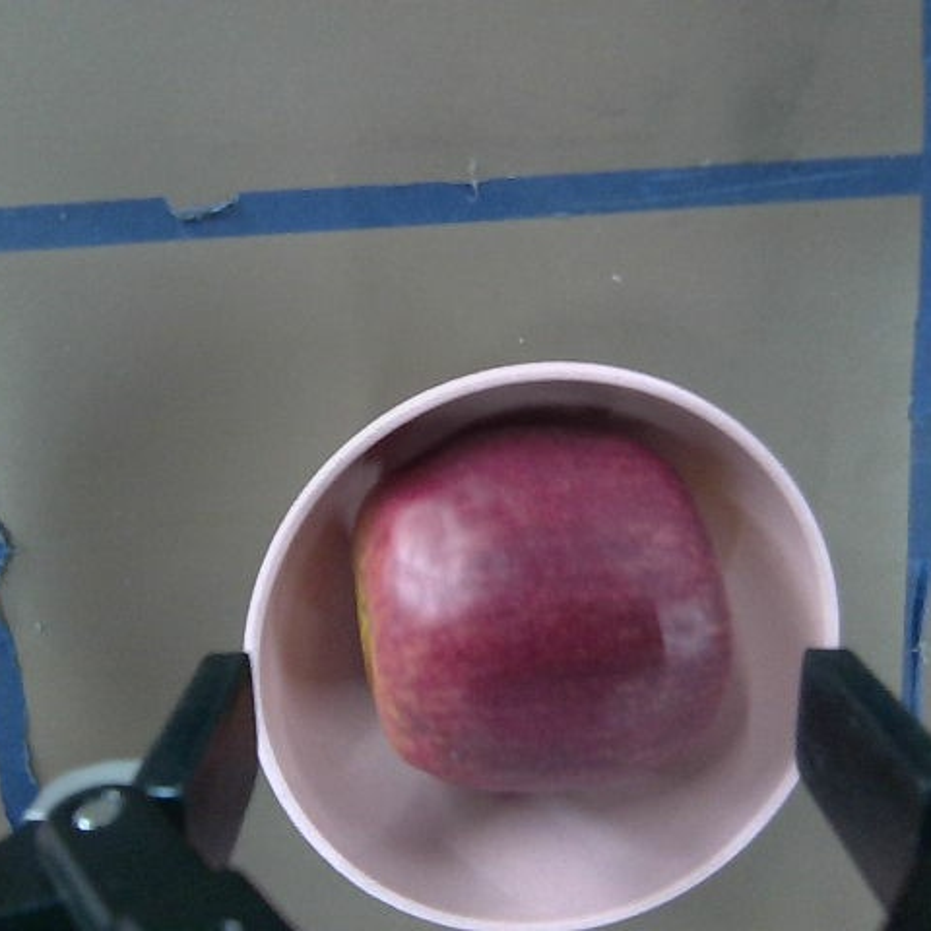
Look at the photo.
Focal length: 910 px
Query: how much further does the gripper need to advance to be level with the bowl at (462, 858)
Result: 3.0 centimetres
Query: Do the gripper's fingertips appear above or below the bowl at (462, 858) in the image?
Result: above
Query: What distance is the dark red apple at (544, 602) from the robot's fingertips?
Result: 1.4 centimetres
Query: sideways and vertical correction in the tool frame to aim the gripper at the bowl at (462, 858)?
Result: left: 1.1 centimetres / down: 5.7 centimetres
